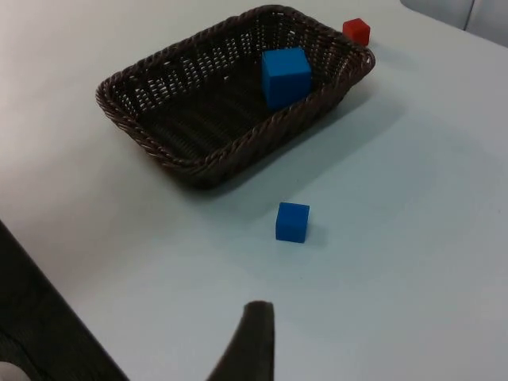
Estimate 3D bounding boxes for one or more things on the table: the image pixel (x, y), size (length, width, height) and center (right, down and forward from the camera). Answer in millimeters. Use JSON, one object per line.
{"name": "small blue cube", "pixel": [292, 219], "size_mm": [29, 27, 27], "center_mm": [38, 33, 473]}

